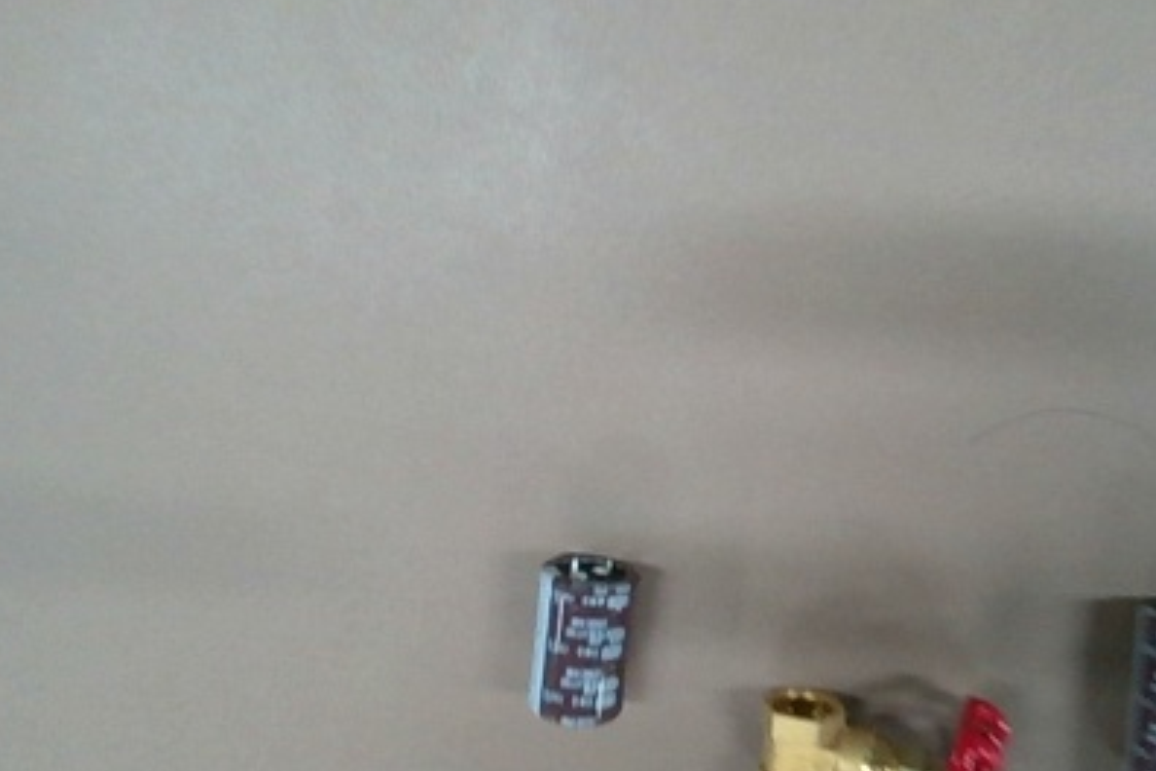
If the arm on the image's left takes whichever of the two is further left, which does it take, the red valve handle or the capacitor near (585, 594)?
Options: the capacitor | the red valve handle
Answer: the capacitor
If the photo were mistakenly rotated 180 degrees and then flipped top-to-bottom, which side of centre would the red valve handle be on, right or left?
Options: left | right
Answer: left
